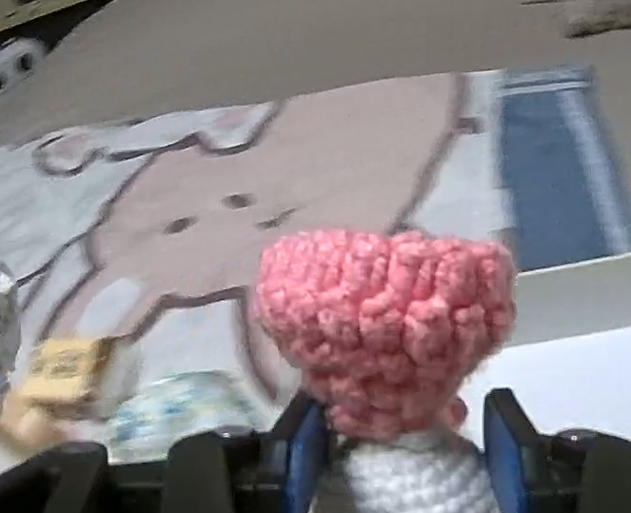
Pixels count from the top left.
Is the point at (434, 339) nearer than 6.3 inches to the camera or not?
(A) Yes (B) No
(A) Yes
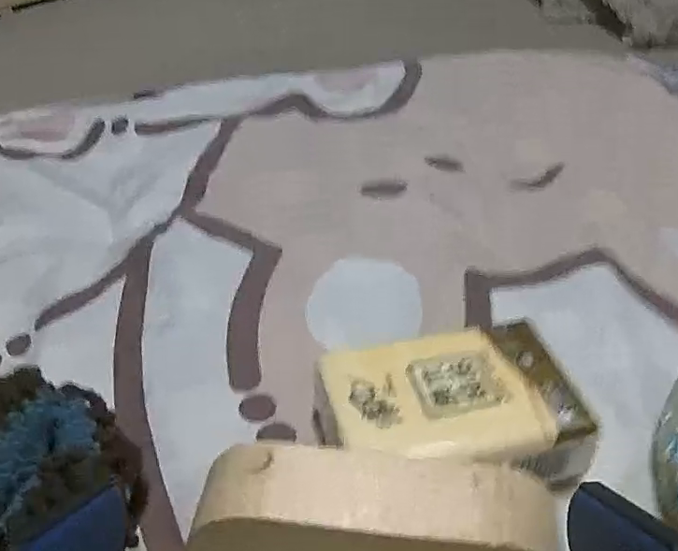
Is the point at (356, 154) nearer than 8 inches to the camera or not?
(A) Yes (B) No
(B) No
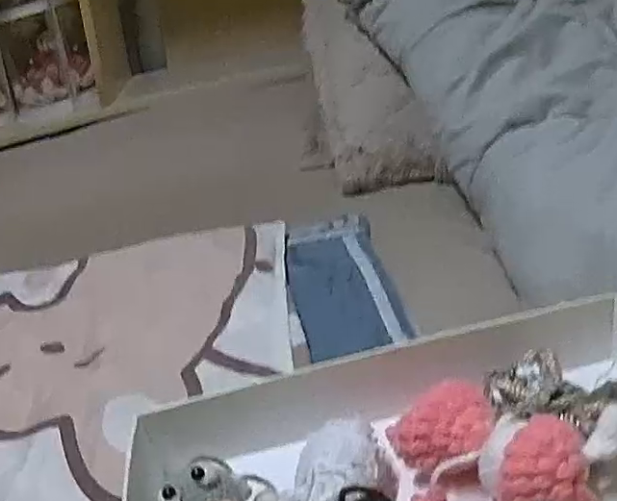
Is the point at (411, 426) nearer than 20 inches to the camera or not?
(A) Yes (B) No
(A) Yes
